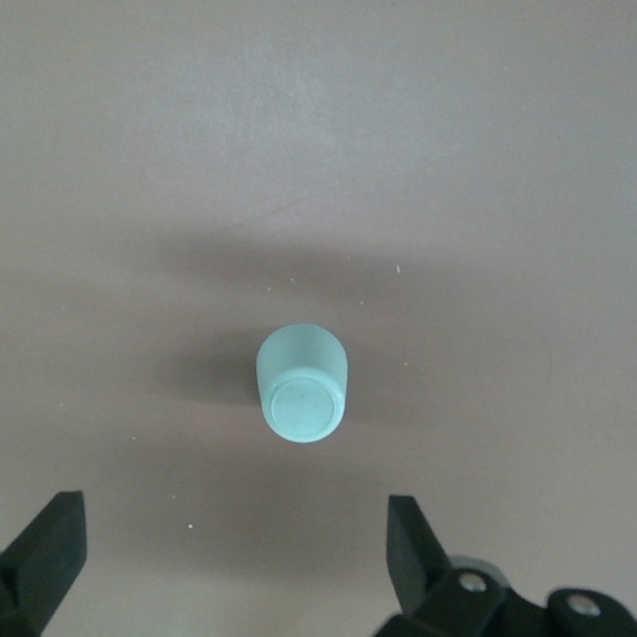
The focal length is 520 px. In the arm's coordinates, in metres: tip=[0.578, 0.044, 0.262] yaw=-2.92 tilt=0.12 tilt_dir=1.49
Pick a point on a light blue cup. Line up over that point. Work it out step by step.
Light blue cup: pixel (303, 364)
Going straight down, the gripper lands at: (270, 319)
Gap right in the image ≈ 0.024 m
Gap up in the image ≈ -0.016 m
Image right, in the arm's axes = (cos(yaw), sin(yaw)) = (cos(-2.92), sin(-2.92)) = (-0.976, -0.220)
Image up, in the arm's axes = (-sin(yaw), cos(yaw)) = (0.220, -0.976)
Move = gap right * image right + gap up * image up = 0.024 * (-0.976, -0.220) + (-0.016) * (0.220, -0.976) = (-0.027, 0.010) m
Goal = tip + move = (0.578, 0.044) + (-0.027, 0.010) = (0.551, 0.054) m
Length of the move = sqrt((-0.027)^2 + 0.010^2) = 0.029 m
Lined up before the move (within 0.02 m)? 0.029 >= 0.02, so no
